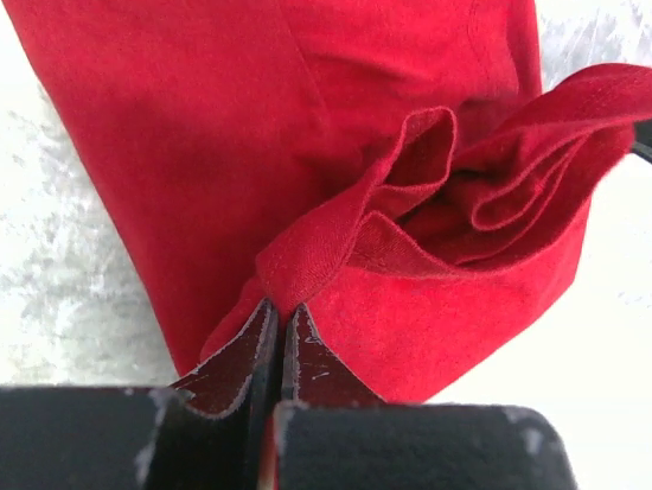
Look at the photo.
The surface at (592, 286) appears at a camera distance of 36.9 cm.
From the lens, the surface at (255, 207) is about 19.6 cm away.
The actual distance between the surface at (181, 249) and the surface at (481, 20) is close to 18.0 cm.
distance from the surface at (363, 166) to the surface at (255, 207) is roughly 5.0 cm
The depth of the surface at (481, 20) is 23.0 cm.
